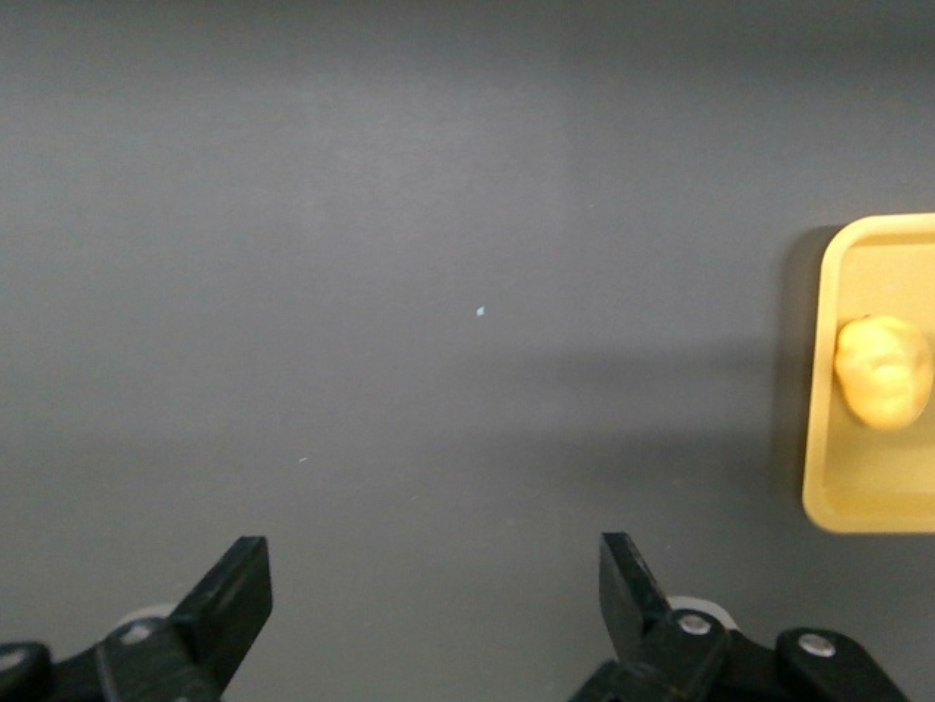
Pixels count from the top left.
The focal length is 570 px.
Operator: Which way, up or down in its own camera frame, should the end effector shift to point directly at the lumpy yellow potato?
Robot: up
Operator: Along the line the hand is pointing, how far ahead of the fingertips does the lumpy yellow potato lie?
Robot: 26.3 centimeters
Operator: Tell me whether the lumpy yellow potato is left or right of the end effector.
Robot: right
